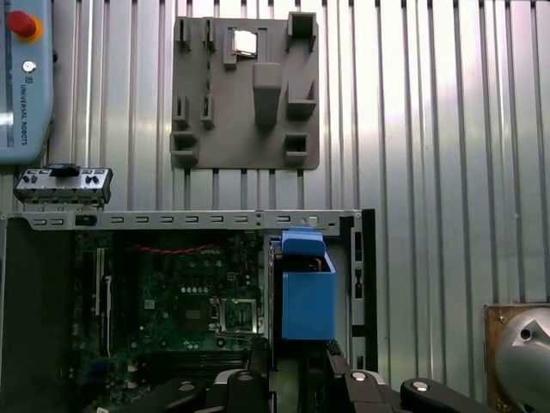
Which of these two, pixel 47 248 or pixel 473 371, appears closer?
pixel 47 248

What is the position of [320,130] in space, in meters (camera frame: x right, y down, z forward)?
(0.064, -0.114, 0.485)

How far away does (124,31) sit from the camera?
0.49 meters

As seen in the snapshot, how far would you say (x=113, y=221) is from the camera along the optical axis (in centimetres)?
29.9

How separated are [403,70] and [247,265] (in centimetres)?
35.9

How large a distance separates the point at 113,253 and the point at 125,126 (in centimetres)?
19.3

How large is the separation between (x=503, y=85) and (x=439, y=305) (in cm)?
33.7

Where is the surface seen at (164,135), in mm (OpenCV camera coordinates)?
(-156, -105, 477)

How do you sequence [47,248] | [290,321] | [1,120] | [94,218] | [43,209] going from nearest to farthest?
[290,321] → [94,218] → [43,209] → [47,248] → [1,120]

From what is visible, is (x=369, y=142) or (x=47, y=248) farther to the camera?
(x=369, y=142)

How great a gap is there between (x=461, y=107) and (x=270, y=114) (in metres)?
0.29

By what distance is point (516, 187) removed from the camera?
19.22 inches

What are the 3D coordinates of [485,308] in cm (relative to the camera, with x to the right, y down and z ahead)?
(29.6, 13.8, 47.3)

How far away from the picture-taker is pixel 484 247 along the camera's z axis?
48.2 cm

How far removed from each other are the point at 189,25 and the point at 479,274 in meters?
0.54

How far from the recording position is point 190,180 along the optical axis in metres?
0.47

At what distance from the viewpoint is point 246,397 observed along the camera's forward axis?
9.9 cm

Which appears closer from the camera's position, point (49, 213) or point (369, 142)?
point (49, 213)

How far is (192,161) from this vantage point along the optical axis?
0.46m

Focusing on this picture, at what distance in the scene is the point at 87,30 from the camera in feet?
1.59

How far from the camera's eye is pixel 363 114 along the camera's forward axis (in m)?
0.49

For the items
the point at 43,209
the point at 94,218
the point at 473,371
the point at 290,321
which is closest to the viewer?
the point at 290,321

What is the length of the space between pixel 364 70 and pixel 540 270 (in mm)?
382
